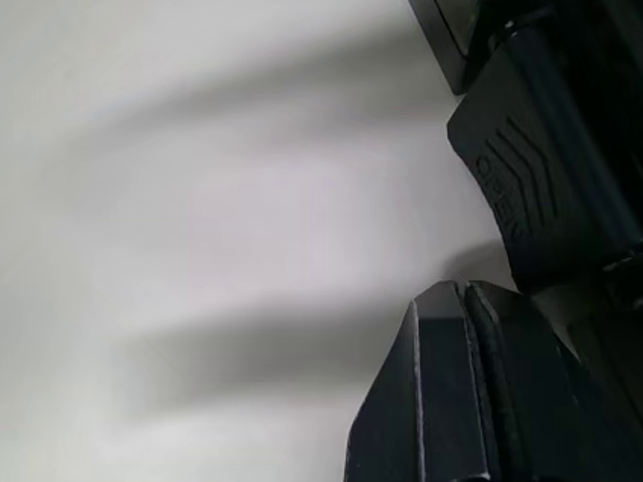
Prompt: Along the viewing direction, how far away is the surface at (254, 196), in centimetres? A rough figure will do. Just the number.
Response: 11

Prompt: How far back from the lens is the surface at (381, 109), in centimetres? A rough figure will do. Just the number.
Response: 11

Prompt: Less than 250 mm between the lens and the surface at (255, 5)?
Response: yes

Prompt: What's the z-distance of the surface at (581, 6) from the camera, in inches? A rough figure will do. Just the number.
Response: 3

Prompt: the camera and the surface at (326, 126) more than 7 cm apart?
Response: yes

